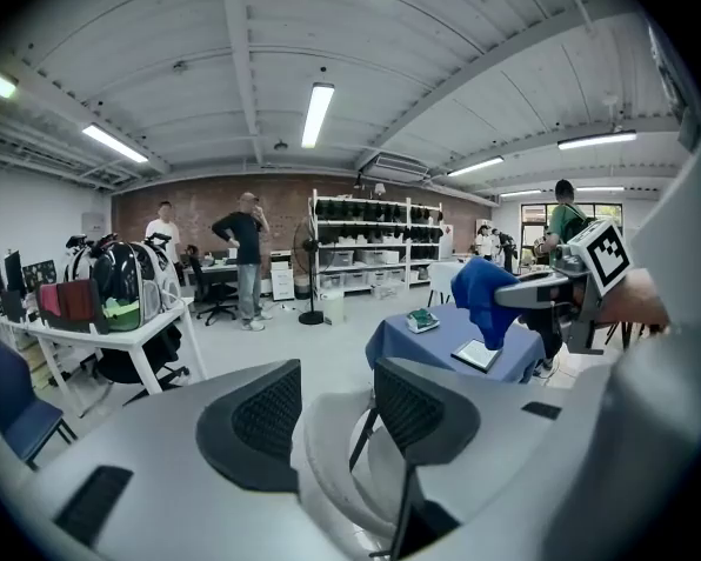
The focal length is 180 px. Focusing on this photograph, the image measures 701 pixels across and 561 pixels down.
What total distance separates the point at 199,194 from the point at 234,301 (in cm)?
228.2

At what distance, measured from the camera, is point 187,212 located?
259.5cm

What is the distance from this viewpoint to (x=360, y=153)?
3160 mm

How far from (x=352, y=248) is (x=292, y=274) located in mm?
1298

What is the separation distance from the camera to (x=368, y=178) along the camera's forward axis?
374.8 centimetres

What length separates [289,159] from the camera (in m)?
3.080

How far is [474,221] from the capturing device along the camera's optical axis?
17.589 feet

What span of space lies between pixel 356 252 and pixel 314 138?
2.229 metres

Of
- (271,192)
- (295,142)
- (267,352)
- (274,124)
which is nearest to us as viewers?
(267,352)

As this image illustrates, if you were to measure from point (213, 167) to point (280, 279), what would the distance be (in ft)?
8.723

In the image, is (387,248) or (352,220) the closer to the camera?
(352,220)

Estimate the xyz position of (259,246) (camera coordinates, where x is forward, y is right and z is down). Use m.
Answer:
(2.079, -1.157, -0.432)

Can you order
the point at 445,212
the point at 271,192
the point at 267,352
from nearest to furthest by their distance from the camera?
1. the point at 267,352
2. the point at 271,192
3. the point at 445,212

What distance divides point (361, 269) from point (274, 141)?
2.941 m

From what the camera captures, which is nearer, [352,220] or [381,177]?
[352,220]

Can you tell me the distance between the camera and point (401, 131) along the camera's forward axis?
2.118 meters

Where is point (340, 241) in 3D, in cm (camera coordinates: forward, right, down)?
(333.9, -18.8, -74.2)

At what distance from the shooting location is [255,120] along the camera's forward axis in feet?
5.842

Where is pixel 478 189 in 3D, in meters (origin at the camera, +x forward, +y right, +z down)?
(4.489, 3.950, -2.729)

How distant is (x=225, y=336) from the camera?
185.6 centimetres

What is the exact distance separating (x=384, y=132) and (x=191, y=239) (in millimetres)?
4083

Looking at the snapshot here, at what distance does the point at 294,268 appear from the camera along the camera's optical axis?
355.3 centimetres

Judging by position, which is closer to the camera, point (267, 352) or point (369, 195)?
point (267, 352)
